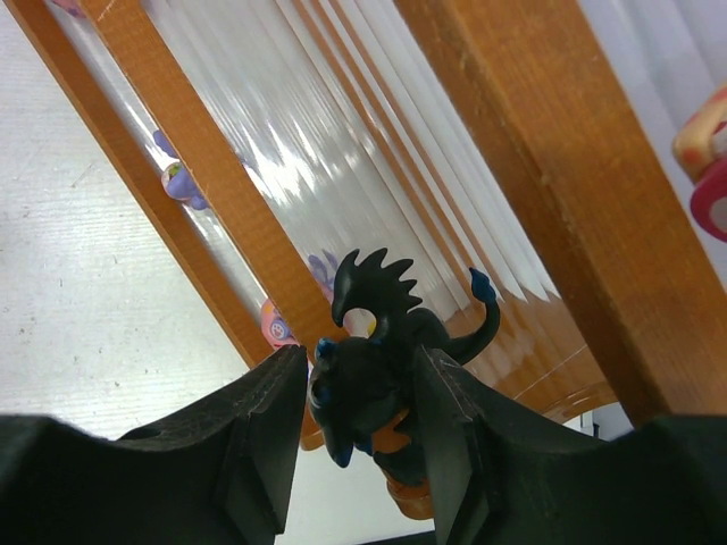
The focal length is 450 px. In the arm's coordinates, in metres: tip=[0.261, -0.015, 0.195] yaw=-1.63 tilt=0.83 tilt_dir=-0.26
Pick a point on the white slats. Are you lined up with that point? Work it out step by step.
White slats: pixel (376, 136)
Where the gripper would land if lowered vertically: (343, 319)
Offset right in the image: about 0.057 m
Offset up in the image: about 0.112 m
Image right, in the arm's axes = (cos(yaw), sin(yaw)) = (cos(-1.63), sin(-1.63)) = (-0.059, -0.998)
Image up, in the arm's axes = (-sin(yaw), cos(yaw)) = (0.998, -0.059)
Move = offset right * image right + offset up * image up = 0.057 * (-0.059, -0.998) + 0.112 * (0.998, -0.059) = (0.108, -0.063) m
New position = tip + move = (0.261, -0.015) + (0.108, -0.063) = (0.369, -0.078) m
Length of the move = sqrt(0.108^2 + (-0.063)^2) = 0.125 m
Lined up (within 0.02 m)? 0.125 >= 0.02, so no
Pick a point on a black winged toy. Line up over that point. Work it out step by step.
Black winged toy: pixel (376, 365)
Where the gripper would land if lowered vertically: (343, 319)
Offset right in the image: about 0.010 m
Offset up in the image: about -0.014 m
Image right, in the arm's axes = (cos(yaw), sin(yaw)) = (cos(-1.63), sin(-1.63)) = (-0.059, -0.998)
Image up, in the arm's axes = (-sin(yaw), cos(yaw)) = (0.998, -0.059)
Move = offset right * image right + offset up * image up = 0.010 * (-0.059, -0.998) + (-0.014) * (0.998, -0.059) = (-0.015, -0.009) m
New position = tip + move = (0.261, -0.015) + (-0.015, -0.009) = (0.246, -0.024) m
Length of the move = sqrt((-0.015)^2 + (-0.009)^2) = 0.017 m
Lined up before moving (within 0.02 m)? 0.017 < 0.02, so yes
